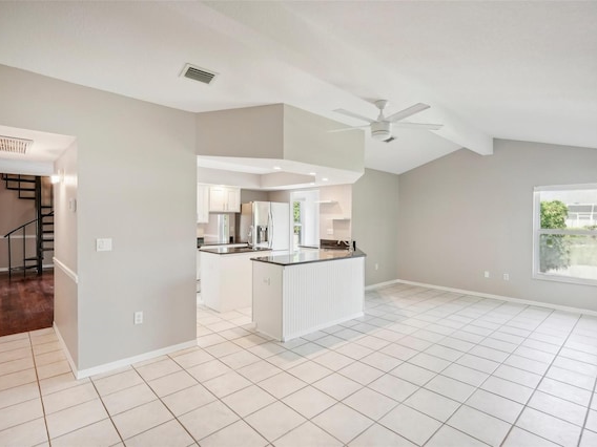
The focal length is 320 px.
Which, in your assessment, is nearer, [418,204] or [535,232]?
[535,232]

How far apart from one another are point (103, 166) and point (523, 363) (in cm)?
453

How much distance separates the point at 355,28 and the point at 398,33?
10.8 inches

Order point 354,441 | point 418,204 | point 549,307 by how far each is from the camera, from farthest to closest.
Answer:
point 418,204
point 549,307
point 354,441

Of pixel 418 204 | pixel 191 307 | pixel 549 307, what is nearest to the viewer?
pixel 191 307

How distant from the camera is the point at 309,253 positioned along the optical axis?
4.66 m

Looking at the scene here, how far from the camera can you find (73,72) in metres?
2.62

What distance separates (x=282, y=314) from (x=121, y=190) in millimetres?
2129

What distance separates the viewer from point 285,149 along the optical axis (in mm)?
3443

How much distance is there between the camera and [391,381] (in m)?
2.79

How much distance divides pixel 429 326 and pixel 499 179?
124 inches

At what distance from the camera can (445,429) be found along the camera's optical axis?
214 centimetres

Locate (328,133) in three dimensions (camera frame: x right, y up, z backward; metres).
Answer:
(0.39, 1.14, -4.02)

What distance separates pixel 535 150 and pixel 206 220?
621 cm

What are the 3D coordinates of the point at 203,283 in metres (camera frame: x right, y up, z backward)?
(-1.55, -0.99, -5.25)

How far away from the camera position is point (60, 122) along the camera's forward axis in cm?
279

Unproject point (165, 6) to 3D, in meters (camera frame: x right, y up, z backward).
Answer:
(-0.74, 1.21, -1.80)

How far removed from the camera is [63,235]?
3641mm

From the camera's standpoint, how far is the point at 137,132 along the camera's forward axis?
3.19 m

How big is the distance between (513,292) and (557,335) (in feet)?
5.54

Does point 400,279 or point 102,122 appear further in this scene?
point 400,279

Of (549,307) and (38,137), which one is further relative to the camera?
(549,307)

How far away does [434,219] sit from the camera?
6.51 metres
